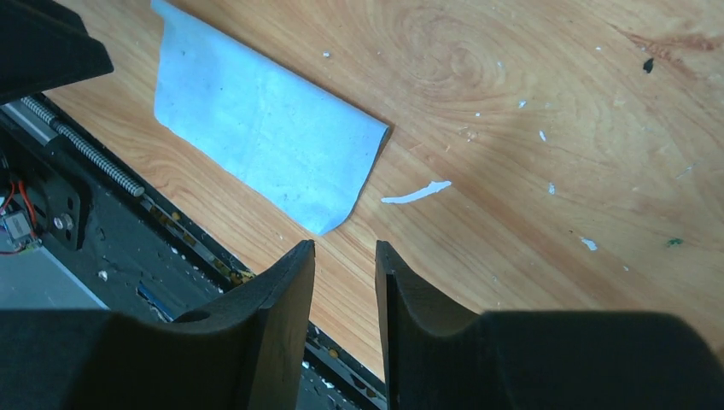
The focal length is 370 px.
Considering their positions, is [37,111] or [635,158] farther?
[37,111]

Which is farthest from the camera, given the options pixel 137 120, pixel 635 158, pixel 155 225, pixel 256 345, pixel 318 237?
pixel 155 225

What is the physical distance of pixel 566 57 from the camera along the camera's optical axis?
0.12m

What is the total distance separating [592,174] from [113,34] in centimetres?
25.9

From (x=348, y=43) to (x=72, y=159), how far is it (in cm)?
25.0

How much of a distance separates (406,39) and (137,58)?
16.3cm

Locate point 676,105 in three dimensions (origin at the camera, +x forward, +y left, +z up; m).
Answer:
(0.117, -0.102, 0.031)

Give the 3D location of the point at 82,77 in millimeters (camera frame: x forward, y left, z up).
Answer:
(158, 120, 54)

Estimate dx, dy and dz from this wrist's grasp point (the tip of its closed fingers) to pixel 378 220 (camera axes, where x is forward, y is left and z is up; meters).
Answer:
(0.030, -0.016, 0.011)

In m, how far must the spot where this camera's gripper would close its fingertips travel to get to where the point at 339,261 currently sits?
0.05

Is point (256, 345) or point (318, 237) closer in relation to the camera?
point (256, 345)

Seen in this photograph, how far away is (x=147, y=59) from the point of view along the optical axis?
0.21 meters

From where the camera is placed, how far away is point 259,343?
6.9cm

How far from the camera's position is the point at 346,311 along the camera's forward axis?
0.684 feet

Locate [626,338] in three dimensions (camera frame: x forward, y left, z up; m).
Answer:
(0.032, -0.023, -0.012)

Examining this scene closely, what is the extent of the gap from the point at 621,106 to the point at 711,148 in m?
0.03

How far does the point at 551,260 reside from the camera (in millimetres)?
150

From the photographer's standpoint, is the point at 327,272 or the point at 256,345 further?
the point at 327,272

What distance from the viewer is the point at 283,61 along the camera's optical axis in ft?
0.56

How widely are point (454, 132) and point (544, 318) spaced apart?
125 millimetres

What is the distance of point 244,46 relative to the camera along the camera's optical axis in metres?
0.17

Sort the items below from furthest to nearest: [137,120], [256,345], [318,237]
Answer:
[137,120] > [318,237] > [256,345]

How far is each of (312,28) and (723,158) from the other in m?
0.16

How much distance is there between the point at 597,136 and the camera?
129mm

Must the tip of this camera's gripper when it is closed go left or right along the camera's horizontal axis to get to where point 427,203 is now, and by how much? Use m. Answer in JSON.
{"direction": "right", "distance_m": 0.037}

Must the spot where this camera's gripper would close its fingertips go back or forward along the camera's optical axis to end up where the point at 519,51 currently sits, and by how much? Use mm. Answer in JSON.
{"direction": "back", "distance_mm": 19}

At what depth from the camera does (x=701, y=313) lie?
134 mm
